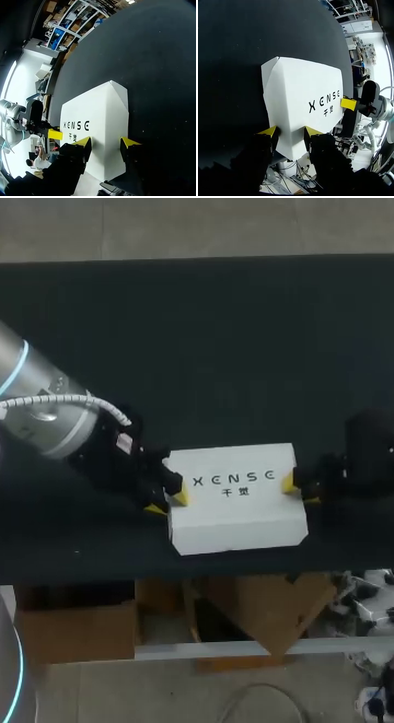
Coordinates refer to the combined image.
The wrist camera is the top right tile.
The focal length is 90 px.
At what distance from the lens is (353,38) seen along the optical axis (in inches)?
96.62

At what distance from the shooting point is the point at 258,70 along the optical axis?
10.4cm

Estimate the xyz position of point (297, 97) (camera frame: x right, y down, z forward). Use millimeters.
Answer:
(1, 0, 97)

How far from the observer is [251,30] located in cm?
8.5

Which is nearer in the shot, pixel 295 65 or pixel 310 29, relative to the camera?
pixel 295 65

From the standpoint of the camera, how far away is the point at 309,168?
172.9 cm

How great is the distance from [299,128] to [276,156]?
0.283ft

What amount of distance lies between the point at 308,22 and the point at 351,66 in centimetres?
49.1

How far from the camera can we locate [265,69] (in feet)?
0.313

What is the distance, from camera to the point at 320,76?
12.6cm

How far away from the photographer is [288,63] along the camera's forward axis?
8.6 centimetres

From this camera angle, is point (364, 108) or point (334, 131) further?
point (334, 131)

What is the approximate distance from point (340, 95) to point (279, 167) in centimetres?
104.4

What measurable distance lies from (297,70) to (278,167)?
1.100 metres

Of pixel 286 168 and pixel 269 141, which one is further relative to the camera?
pixel 286 168

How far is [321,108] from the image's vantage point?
0.136 m

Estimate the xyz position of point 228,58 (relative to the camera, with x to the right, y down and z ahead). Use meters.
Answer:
(-0.082, -0.049, 0.073)
